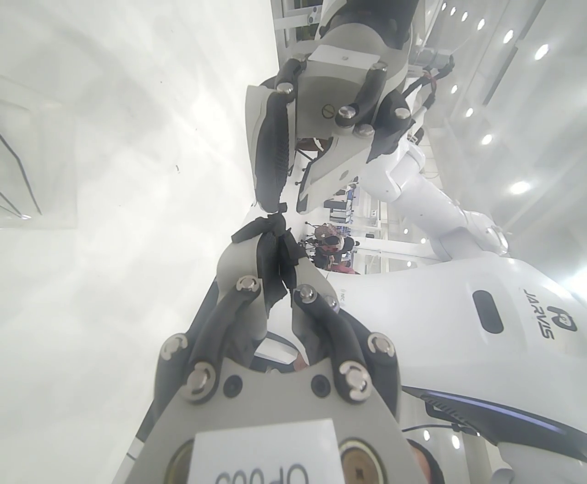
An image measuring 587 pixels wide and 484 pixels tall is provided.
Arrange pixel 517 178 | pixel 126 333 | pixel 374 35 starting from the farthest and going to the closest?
1. pixel 517 178
2. pixel 126 333
3. pixel 374 35

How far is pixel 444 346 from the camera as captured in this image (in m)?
0.32

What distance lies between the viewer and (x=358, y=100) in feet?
0.33

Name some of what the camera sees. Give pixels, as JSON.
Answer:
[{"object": "zip tie", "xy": [21, 167]}]

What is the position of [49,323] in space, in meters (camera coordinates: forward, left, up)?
(0.187, 0.213, -0.076)

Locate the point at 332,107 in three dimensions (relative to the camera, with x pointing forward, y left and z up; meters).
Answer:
(0.121, -0.030, 0.079)

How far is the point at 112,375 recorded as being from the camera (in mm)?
248

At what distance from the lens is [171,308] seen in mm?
327

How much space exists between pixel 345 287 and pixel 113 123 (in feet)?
1.50

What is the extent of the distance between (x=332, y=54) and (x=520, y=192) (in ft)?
18.09

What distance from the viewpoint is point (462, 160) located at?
4.69 m

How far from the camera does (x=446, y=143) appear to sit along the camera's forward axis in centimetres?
497.7

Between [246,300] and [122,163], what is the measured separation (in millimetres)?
245

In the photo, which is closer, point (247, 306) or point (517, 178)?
point (247, 306)

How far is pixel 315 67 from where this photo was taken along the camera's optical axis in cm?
11.3

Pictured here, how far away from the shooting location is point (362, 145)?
10.3 centimetres

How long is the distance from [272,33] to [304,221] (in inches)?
149.99

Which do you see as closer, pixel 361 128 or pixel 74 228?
pixel 361 128
